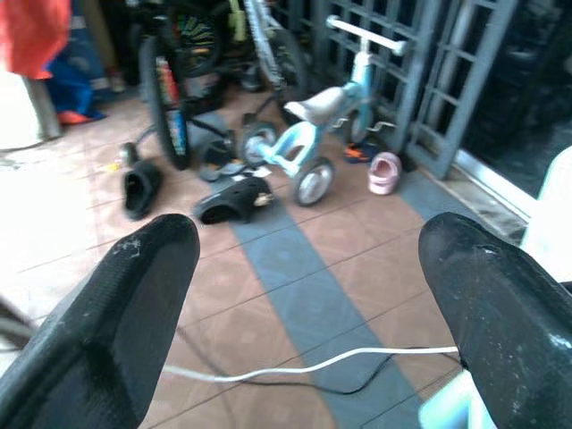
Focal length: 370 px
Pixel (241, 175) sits 136 cm from the camera.
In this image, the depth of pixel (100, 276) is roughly 7 cm.
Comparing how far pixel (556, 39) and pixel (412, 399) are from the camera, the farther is pixel (556, 39).
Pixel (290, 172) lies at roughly 123 cm from the camera.
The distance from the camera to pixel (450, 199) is 125 cm.
